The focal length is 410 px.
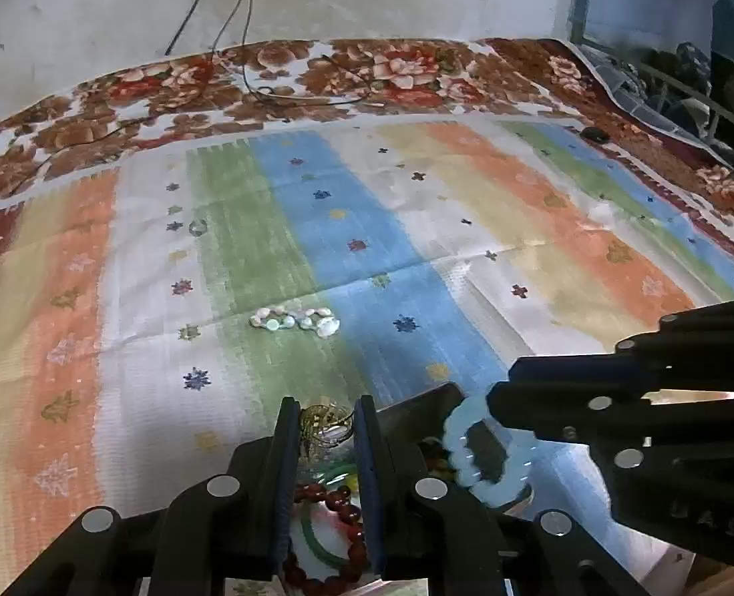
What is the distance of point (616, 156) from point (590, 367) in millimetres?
890

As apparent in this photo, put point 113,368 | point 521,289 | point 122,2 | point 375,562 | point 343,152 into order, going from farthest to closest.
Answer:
point 122,2 → point 343,152 → point 521,289 → point 113,368 → point 375,562

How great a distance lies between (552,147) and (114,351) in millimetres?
831

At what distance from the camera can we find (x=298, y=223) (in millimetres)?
473

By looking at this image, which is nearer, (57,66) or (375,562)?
(375,562)

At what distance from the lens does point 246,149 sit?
62.1cm

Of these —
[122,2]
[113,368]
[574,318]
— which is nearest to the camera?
[113,368]

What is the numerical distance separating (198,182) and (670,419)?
59.5 cm

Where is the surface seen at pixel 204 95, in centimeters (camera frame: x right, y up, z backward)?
(-35.3, 46.2, -79.0)

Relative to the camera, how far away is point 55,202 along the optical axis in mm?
498

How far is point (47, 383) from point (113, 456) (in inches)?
4.55

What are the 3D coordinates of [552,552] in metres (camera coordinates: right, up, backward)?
(0.035, -0.045, -0.059)

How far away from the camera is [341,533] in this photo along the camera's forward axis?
233 mm

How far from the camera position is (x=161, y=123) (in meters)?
0.70

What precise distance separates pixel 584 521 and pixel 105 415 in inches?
14.88

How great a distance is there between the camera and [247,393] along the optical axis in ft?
1.01

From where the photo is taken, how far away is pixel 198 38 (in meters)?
0.85

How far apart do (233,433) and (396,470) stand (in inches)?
9.03

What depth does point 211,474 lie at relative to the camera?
253mm

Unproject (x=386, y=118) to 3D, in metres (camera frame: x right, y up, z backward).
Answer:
(0.044, 0.353, -0.754)

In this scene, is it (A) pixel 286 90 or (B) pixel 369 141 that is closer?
(B) pixel 369 141

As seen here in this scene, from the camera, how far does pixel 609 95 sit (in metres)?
1.04

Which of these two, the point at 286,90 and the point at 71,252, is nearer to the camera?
the point at 71,252
